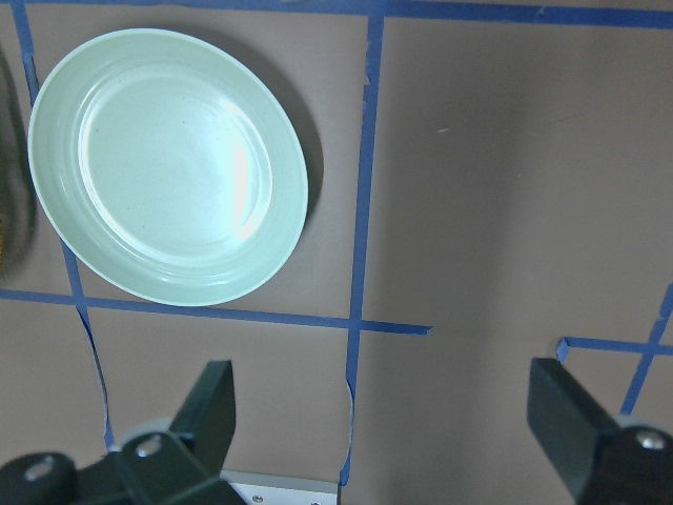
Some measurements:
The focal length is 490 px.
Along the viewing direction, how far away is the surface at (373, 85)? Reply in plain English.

About 0.33 m from the camera.

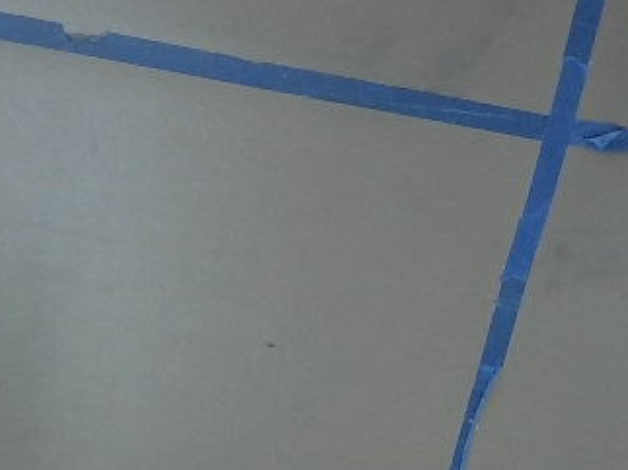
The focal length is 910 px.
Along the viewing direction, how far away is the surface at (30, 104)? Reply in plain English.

About 0.35 m from the camera.

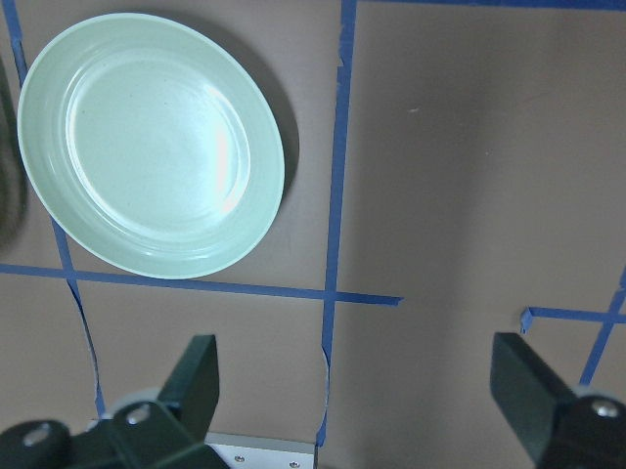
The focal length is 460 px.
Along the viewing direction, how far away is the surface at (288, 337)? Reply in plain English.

About 0.43 m from the camera.

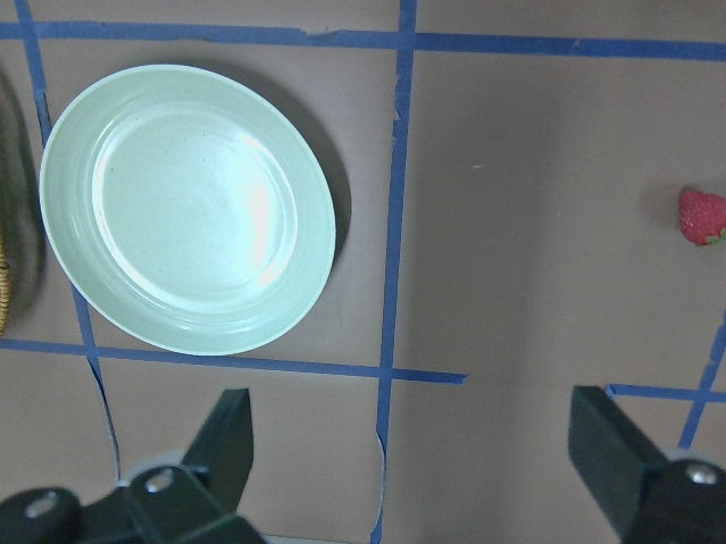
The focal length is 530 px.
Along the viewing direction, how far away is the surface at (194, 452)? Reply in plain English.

About 0.11 m from the camera.

